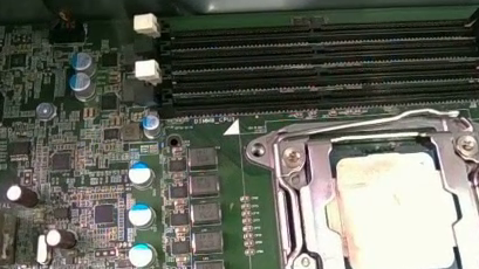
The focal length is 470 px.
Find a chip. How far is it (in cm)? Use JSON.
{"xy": [203, 185], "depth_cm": 16.9}
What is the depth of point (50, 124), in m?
0.18
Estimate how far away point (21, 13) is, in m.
0.19
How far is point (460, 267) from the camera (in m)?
0.17
